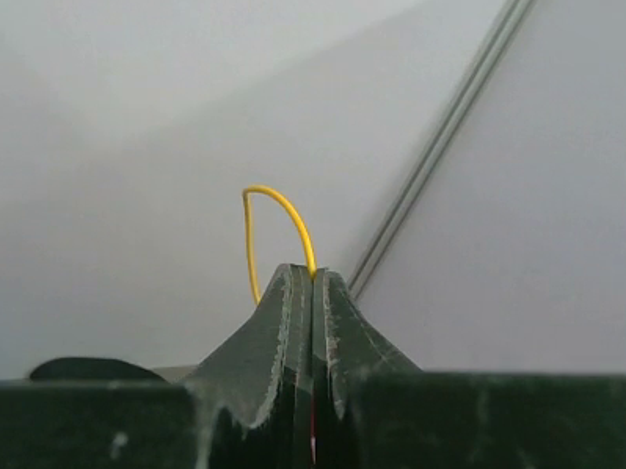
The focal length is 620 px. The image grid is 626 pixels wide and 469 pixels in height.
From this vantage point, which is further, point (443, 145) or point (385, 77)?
point (443, 145)

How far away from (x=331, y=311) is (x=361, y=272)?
3.562ft

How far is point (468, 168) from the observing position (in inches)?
41.37

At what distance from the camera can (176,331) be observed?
1.05 m

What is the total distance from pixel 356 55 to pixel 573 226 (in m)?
0.41

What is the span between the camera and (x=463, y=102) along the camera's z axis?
1055 millimetres

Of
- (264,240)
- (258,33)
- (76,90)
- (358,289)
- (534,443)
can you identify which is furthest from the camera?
(358,289)

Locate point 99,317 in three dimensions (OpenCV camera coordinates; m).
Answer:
(-0.320, 0.124, 0.935)

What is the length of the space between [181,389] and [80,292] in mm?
916

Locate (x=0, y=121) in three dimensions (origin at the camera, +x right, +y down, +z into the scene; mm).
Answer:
(-348, -126, 684)

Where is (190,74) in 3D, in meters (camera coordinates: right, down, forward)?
(-0.154, -0.202, 0.771)

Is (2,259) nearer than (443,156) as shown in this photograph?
Yes

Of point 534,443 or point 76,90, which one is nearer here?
point 534,443

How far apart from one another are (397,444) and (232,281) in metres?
1.02

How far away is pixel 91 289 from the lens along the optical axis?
894 mm

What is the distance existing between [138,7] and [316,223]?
492 millimetres

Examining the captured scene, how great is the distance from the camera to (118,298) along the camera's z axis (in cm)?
93.4

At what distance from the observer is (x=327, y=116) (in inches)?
36.79

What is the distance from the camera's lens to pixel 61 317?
2.942 ft

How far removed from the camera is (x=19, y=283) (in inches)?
32.47

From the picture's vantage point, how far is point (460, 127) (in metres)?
1.07

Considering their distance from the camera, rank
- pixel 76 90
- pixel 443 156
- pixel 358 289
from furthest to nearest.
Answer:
pixel 358 289, pixel 443 156, pixel 76 90

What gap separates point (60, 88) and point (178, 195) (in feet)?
0.76
